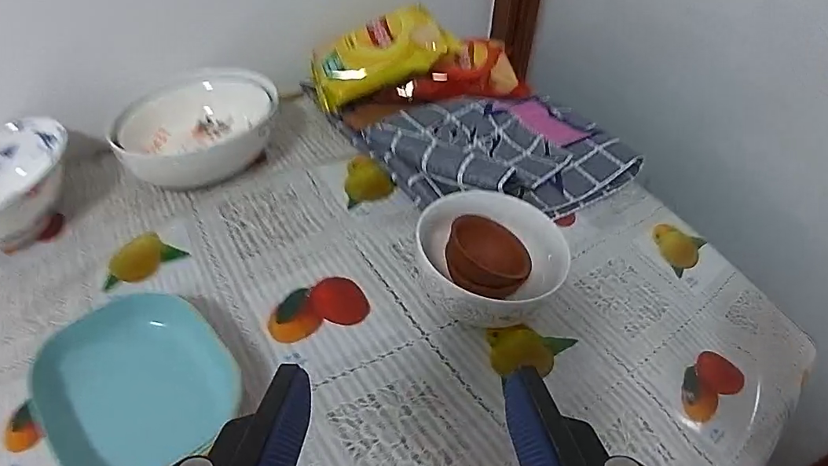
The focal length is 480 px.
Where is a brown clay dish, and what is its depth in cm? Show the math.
Location: (483, 248)
Endpoints: (451, 229), (526, 279)
Apparent size = sqrt((526 - 451)**2 + (279 - 229)**2) = 90 px
True size ~ 7.1 cm
Depth = focal length * true size / apparent size = 480 * 7.1 / 90 = 37.9 cm
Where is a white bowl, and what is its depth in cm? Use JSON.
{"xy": [540, 234], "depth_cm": 39.7}
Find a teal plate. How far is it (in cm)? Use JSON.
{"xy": [138, 383], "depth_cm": 30.3}
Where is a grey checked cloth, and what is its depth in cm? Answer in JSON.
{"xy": [439, 148], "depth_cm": 44.9}
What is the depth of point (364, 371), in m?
0.348
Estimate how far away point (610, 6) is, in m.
0.604
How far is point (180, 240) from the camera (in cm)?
41.5
